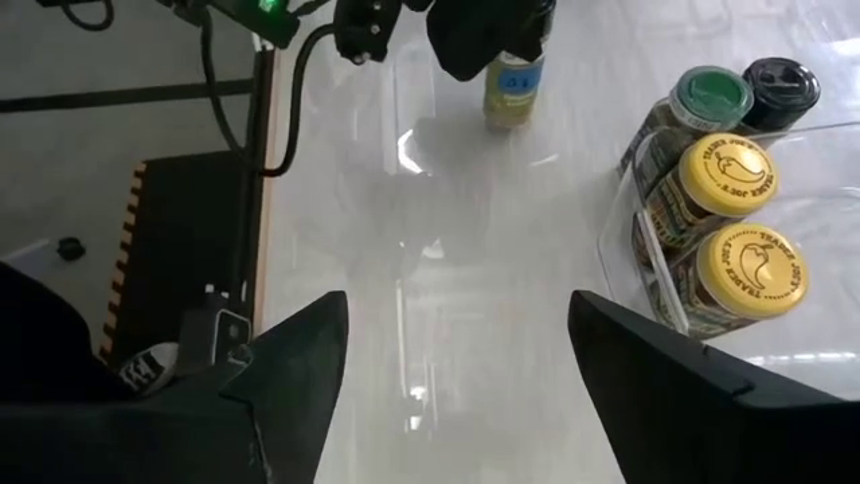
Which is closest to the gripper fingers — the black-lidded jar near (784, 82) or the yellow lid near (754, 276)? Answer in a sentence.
Of the yellow lid near (754, 276) and the black-lidded jar near (784, 82), the fingertips are closer to the yellow lid.
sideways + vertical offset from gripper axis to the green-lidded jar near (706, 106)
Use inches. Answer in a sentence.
The gripper is lined up with the green-lidded jar near (706, 106) once it moves 6.3 inches right and 1.5 inches up.
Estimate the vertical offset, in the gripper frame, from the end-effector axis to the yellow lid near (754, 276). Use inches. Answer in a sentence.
For the arm to point straight at the yellow lid near (754, 276), its up/down shift in the end effector's frame is 1.4 inches down.
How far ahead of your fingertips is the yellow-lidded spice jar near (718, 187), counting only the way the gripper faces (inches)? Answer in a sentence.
For the fingertips to be even with the yellow-lidded spice jar near (718, 187), the arm must advance 5.4 inches.
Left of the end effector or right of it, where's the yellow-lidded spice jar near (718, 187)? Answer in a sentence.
Measured against the claw, the yellow-lidded spice jar near (718, 187) lies right.
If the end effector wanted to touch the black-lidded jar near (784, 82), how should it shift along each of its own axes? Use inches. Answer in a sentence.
In the end effector's own frame, reaching the black-lidded jar near (784, 82) takes a move of 8.4 inches right, 2.1 inches up and 7.7 inches forward.
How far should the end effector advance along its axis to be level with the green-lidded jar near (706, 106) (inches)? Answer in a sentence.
Moving straight along its axis, the tool tip reaches the level of the green-lidded jar near (706, 106) after 7.3 inches.
